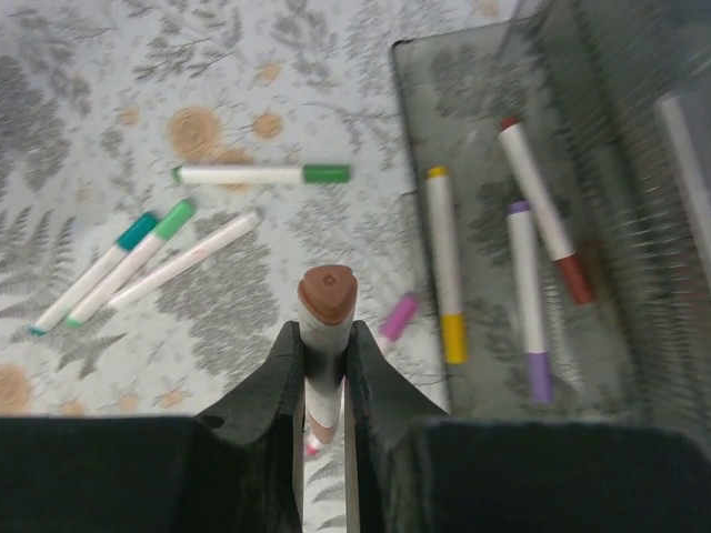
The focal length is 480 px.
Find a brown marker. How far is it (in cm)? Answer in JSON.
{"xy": [329, 282], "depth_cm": 11.2}
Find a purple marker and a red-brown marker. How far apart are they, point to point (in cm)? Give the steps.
Purple marker: pixel (522, 233), depth ≈ 29.0 cm
Red-brown marker: pixel (516, 144), depth ≈ 29.2 cm
Offset in the image plane ≈ 5.4 cm
Depth offset = 29.2 − 29.0 = 0.2 cm
Total distance = √(offset in the image plane² + depth offset²) = √(5.4² + 0.2²) = 5.4 cm
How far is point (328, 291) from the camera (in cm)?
11.1
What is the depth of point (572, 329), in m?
0.301
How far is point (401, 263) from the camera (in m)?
0.319
